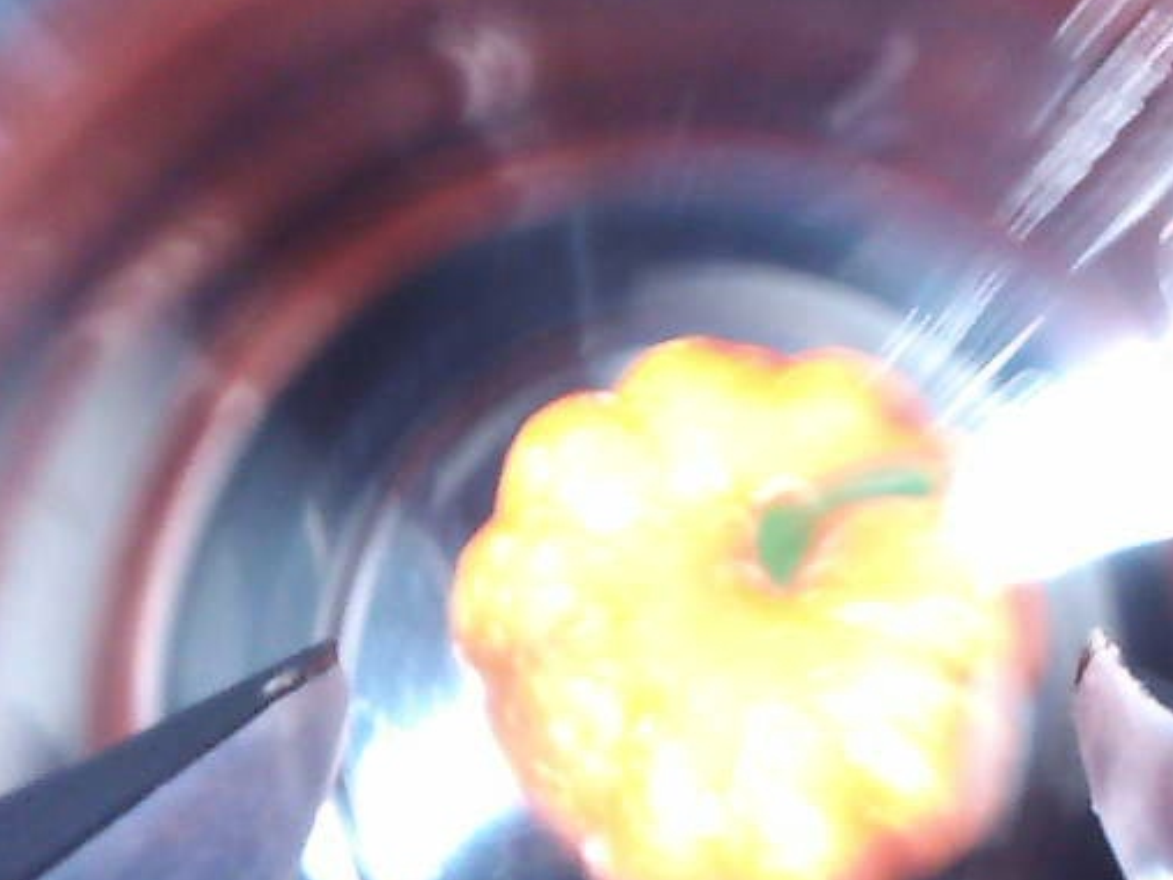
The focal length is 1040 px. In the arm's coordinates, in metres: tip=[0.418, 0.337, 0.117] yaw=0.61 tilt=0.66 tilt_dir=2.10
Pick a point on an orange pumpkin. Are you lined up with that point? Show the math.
Orange pumpkin: pixel (653, 545)
Going straight down, the gripper lands at: (713, 670)
Gap right in the picture ≈ -0.009 m
Gap up in the picture ≈ 0.016 m
Picture right, in the arm's axes = (cos(yaw), sin(yaw)) = (cos(0.61), sin(0.61)) = (0.820, 0.573)
Picture up, in the arm's axes = (-sin(yaw), cos(yaw)) = (-0.573, 0.820)
Move = gap right × picture right + gap up × picture up = -0.009 × (0.820, 0.573) + 0.016 × (-0.573, 0.820) = (-0.017, 0.008) m
Target = tip + move = (0.418, 0.337) + (-0.017, 0.008) = (0.401, 0.345) m
Distance to move = √((-0.017)² + 0.008²) = 0.019 m
Lined up (within 0.02 m)? 0.019 < 0.02, so yes
